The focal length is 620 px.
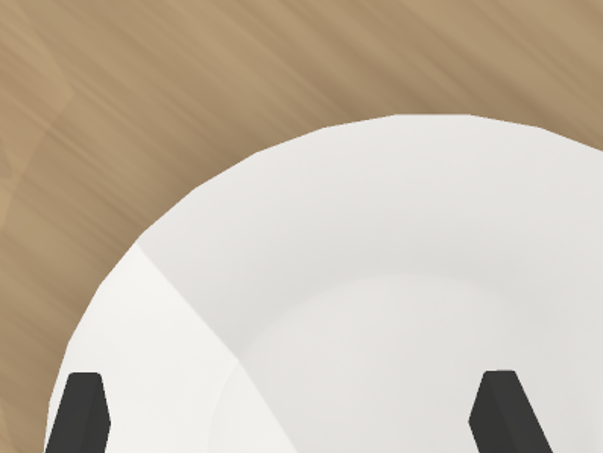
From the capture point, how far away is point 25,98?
0.162 meters

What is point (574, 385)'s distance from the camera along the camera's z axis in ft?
0.590

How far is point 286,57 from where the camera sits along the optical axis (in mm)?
165

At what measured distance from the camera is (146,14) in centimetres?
16.1

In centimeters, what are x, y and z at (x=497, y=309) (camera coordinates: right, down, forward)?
(5.4, 2.3, 17.5)

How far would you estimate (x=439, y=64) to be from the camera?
0.551 ft

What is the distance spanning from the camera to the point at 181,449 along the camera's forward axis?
17.3 cm

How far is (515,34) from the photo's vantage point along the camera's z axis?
16.8 centimetres

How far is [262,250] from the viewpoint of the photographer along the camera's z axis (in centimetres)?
16.0

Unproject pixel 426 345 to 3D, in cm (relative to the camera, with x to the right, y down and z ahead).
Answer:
(3.4, 3.3, 17.5)
